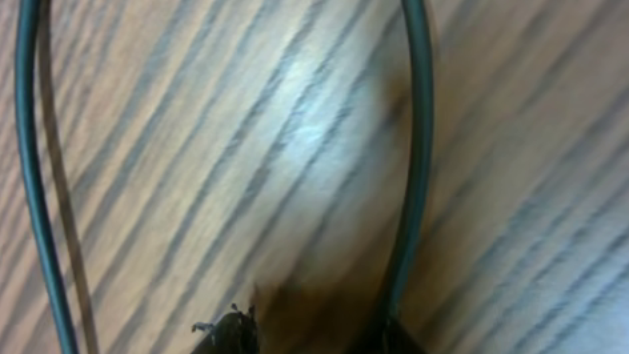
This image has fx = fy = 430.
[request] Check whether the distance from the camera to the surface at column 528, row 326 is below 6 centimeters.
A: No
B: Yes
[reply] A
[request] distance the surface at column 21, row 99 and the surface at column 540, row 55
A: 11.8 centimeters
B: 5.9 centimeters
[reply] A
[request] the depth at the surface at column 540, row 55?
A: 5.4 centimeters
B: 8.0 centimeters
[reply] B
